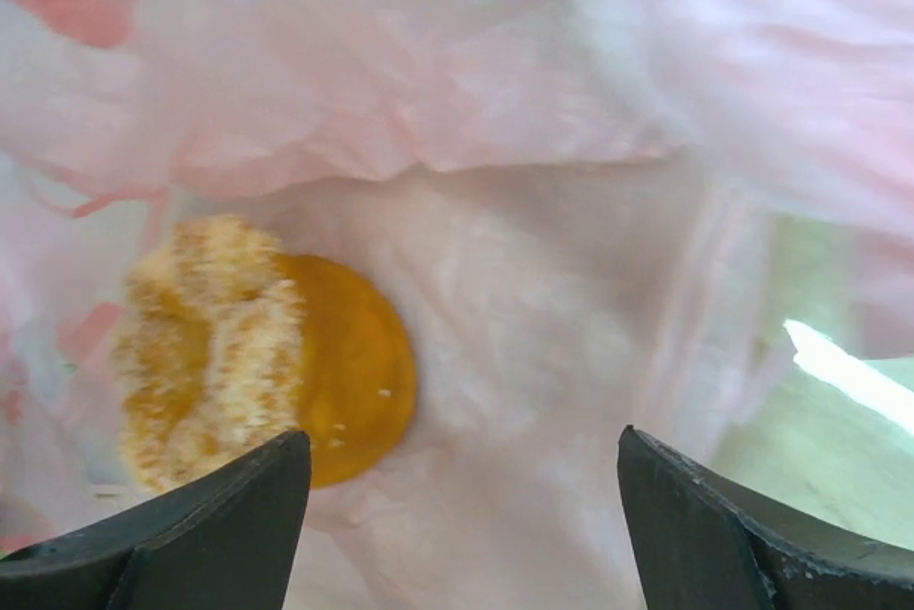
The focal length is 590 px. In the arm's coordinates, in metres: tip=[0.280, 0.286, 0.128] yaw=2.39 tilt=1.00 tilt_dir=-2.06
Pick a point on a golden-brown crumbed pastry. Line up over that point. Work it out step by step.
Golden-brown crumbed pastry: at (259, 369)
Where the gripper would land: (564, 429)
Gap right in the image ~ -0.099 m
Gap up in the image ~ 0.024 m
Image right, in the arm's axes = (cos(yaw), sin(yaw)) = (cos(2.39), sin(2.39)) = (-0.731, 0.683)
Image up, in the arm's axes = (-sin(yaw), cos(yaw)) = (-0.683, -0.731)
Move = gap right * image right + gap up * image up = -0.099 * (-0.731, 0.683) + 0.024 * (-0.683, -0.731) = (0.056, -0.085) m
Goal = tip + move = (0.280, 0.286) + (0.056, -0.085) = (0.336, 0.201) m
Length of the move = sqrt(0.056**2 + (-0.085)**2) = 0.102 m
Lined up before moving (within 0.02 m)? 0.102 >= 0.02, so no
